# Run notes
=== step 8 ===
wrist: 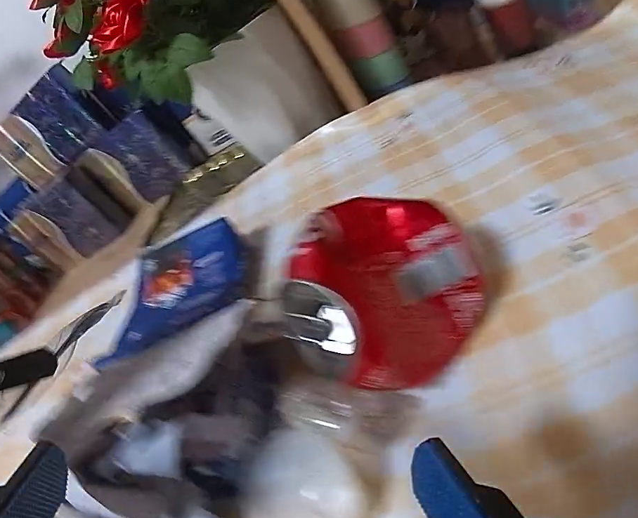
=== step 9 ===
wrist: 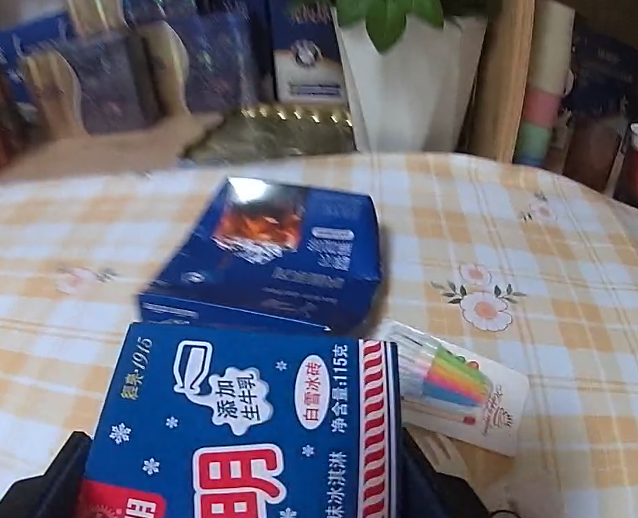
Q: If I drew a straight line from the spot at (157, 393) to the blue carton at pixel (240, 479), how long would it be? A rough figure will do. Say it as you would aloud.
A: three centimetres
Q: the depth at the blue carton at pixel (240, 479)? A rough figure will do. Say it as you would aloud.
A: nine centimetres
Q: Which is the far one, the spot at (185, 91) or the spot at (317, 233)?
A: the spot at (185, 91)
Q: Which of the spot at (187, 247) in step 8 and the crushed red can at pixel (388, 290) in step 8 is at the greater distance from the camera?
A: the spot at (187, 247) in step 8
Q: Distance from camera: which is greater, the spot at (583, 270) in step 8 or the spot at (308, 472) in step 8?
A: the spot at (583, 270) in step 8
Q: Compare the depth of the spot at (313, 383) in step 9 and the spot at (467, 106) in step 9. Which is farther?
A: the spot at (467, 106) in step 9
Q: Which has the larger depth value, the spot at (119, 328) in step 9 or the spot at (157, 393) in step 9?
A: the spot at (119, 328) in step 9
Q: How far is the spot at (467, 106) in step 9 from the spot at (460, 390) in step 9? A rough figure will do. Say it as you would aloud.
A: thirty-five centimetres
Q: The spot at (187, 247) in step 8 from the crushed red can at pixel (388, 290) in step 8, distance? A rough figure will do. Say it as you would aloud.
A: twenty-five centimetres
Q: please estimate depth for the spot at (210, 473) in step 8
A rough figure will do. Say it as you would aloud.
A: nineteen centimetres
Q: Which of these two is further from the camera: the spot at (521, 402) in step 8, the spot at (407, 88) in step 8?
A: the spot at (407, 88) in step 8
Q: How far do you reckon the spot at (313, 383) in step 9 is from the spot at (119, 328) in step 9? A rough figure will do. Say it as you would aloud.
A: twenty-one centimetres
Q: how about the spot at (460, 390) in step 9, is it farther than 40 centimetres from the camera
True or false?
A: false
